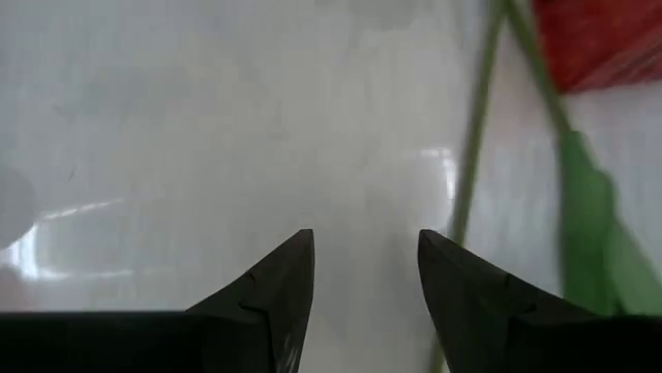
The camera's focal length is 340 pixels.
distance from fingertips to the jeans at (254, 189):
Can't see any jeans.
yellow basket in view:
N.
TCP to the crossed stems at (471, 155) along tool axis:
3.8 centimetres.
